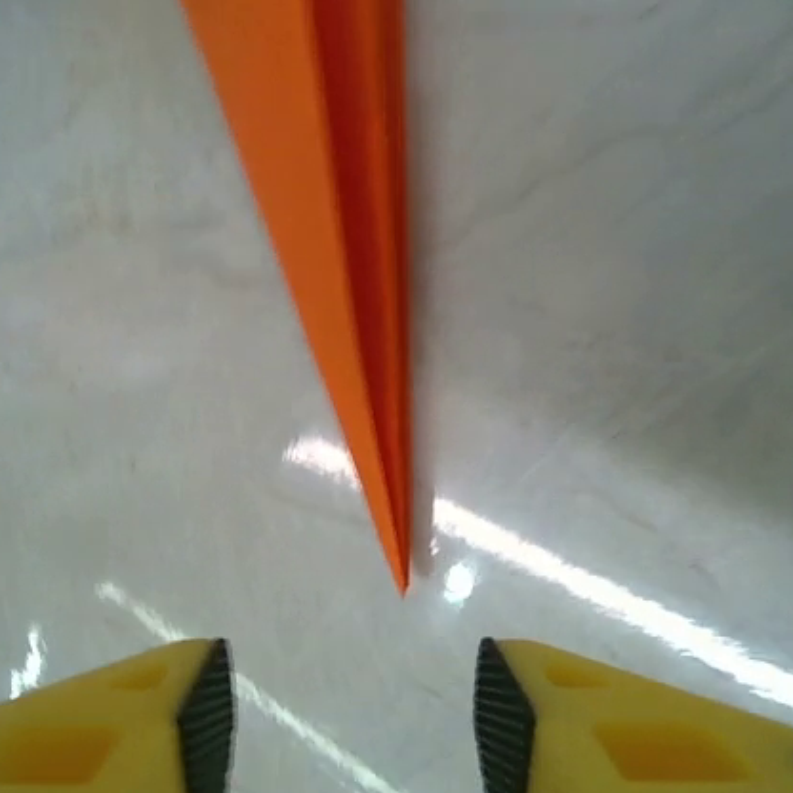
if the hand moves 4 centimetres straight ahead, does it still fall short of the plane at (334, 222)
Yes.
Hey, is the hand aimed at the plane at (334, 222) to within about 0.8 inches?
No.
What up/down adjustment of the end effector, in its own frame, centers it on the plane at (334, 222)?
Up by 3.7 centimetres.
